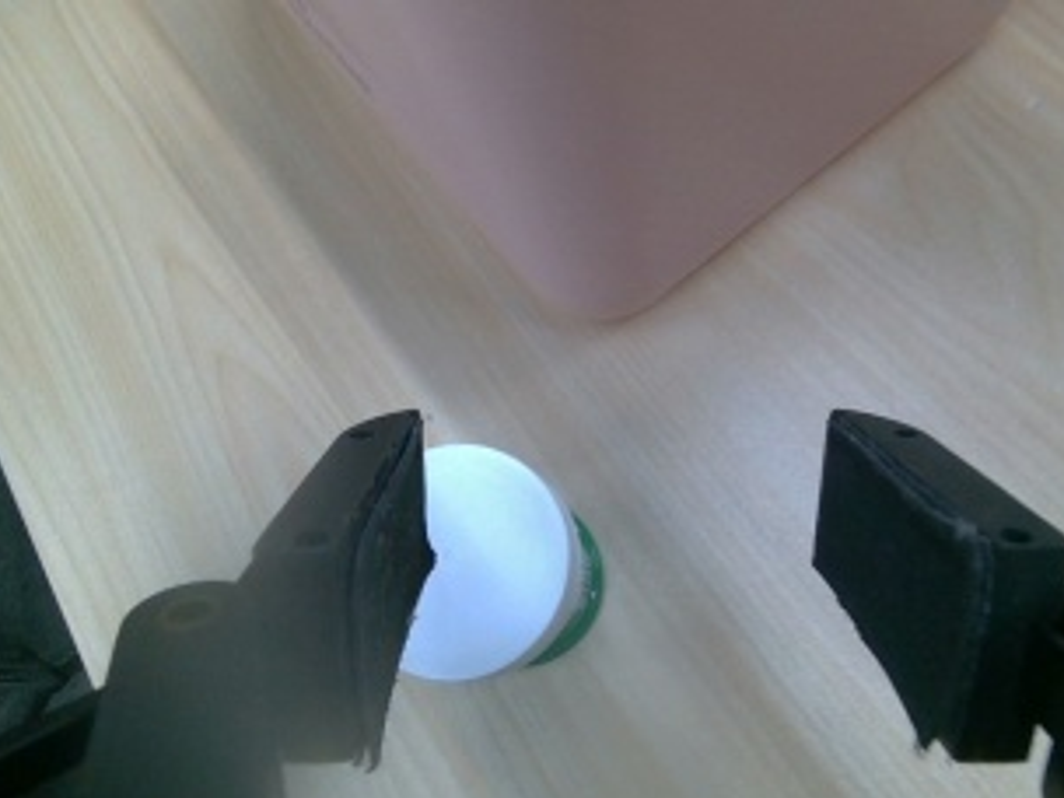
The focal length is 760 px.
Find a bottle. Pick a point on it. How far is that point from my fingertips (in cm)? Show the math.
Where the fingertips would meet: pixel (615, 463), depth ~ 11.2 cm
Bottle: pixel (491, 561), depth ~ 12.8 cm
Forward = object depth - fingertip depth = 12.8 - 11.2 = 1.6 cm
Right of the fingertips ~ -2.0 cm
Down from the fingertips ~ 1.8 cm
Total distance = sqrt(forward**2 + right**2 + down**2) = sqrt(1.6**2 + (-2.0)**2 + 1.8**2) = 3.1 cm
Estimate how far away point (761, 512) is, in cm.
17.7
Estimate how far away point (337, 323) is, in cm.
21.1
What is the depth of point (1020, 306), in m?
0.180
